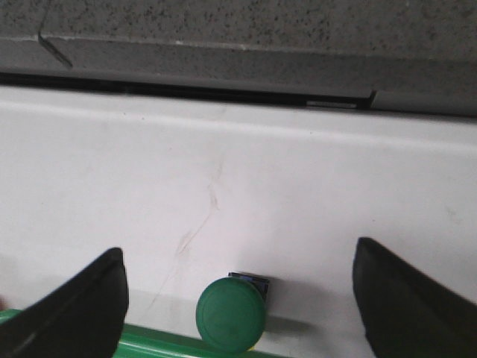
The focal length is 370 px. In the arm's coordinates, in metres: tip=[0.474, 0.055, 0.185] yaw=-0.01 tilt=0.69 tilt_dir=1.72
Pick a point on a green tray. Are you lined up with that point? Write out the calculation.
Green tray: pixel (139, 342)
Where the gripper would land if lowered straight down: (273, 283)
Offset right in the image ≈ -0.089 m
Offset up in the image ≈ -0.036 m
Image right, in the arm's axes = (cos(yaw), sin(yaw)) = (cos(-0.01), sin(-0.01)) = (1.000, -0.010)
Image up, in the arm's axes = (-sin(yaw), cos(yaw)) = (0.010, 1.000)
Move = offset right × image right + offset up × image up = -0.089 × (1.000, -0.010) + (-0.036) × (0.010, 1.000) = (-0.089, -0.035) m
Goal = tip + move = (0.474, 0.055) + (-0.089, -0.035) = (0.385, 0.020) m
Length of the move = √((-0.089)² + (-0.035)²) = 0.096 m
Lined up (within 0.02 m)? 0.096 ≥ 0.02, so no
